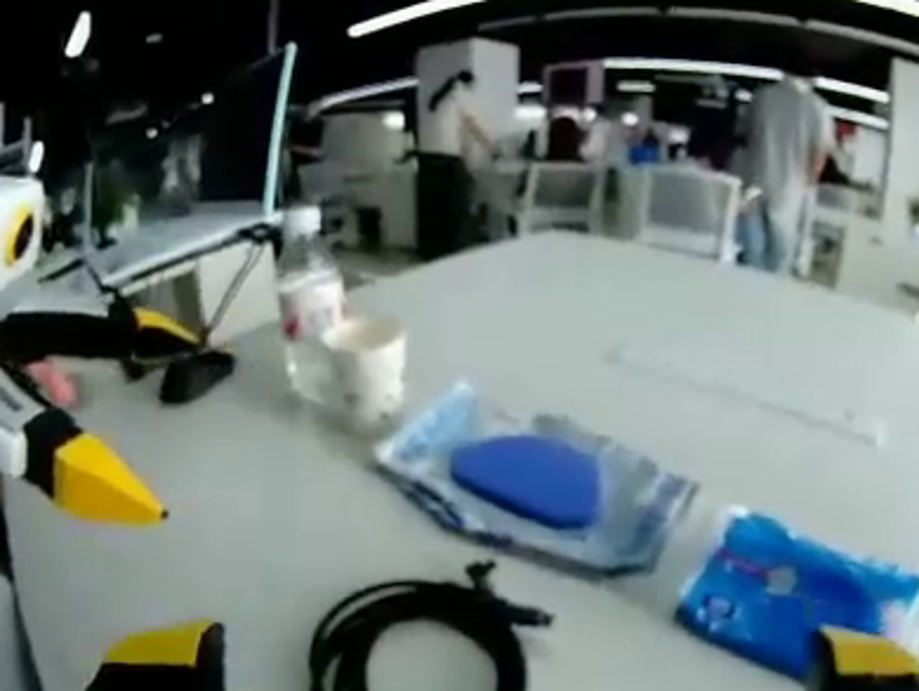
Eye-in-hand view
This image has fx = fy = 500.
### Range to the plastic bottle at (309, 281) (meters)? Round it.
0.38 meters

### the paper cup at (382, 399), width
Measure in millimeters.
55 millimeters

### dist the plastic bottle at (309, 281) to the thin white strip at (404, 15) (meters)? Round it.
5.47 meters

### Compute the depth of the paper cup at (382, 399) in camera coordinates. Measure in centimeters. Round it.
38 centimeters

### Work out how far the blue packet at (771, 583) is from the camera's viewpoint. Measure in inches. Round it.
9 inches

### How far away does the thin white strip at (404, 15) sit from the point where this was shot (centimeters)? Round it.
393 centimeters

